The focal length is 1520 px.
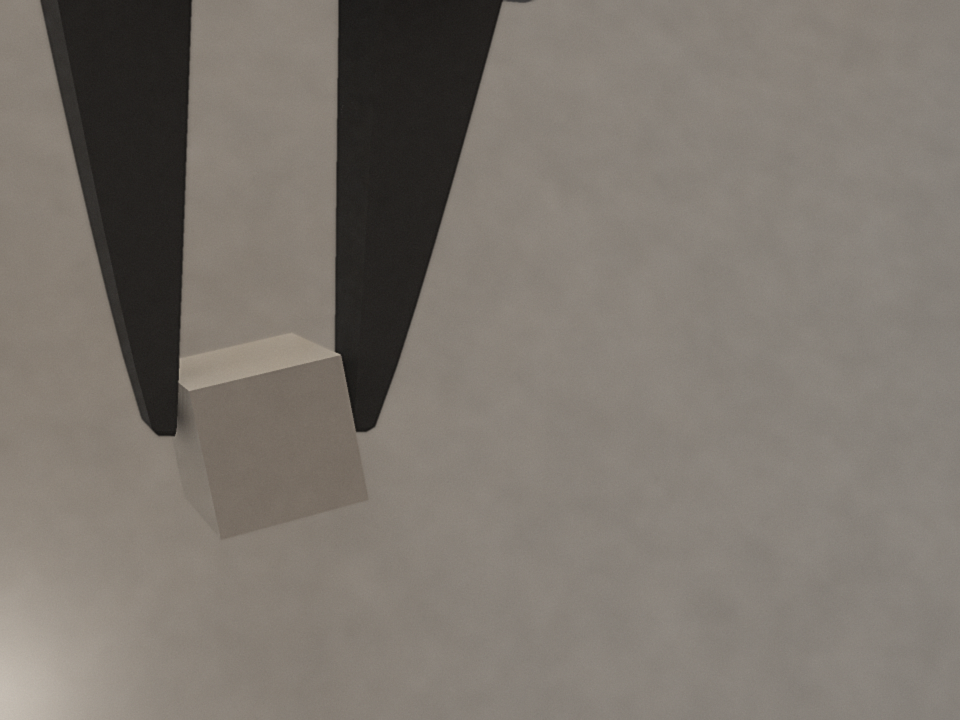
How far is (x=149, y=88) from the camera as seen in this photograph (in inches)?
9.01

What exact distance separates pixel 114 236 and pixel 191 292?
1.12 metres

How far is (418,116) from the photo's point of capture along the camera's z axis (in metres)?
0.24

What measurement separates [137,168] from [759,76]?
150.1 centimetres

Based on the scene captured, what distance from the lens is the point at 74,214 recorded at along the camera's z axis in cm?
134.8

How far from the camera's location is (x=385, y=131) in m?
0.24

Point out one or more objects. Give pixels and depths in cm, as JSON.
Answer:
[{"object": "block", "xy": [266, 434], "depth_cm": 23.7}]

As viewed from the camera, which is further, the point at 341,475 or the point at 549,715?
the point at 549,715

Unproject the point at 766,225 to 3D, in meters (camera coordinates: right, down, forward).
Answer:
(0.290, -0.136, 1.540)

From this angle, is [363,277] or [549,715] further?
[549,715]

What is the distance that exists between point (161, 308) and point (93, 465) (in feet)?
3.35

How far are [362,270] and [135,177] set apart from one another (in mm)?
39

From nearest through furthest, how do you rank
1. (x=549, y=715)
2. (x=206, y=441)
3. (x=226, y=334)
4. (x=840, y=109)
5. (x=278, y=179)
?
(x=206, y=441)
(x=549, y=715)
(x=226, y=334)
(x=278, y=179)
(x=840, y=109)

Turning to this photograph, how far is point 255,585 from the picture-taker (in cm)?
119.5

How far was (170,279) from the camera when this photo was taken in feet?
0.77

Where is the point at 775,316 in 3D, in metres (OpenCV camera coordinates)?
(0.286, -0.042, 1.476)

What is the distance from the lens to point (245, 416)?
23.5 cm

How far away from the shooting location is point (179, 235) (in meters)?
0.23
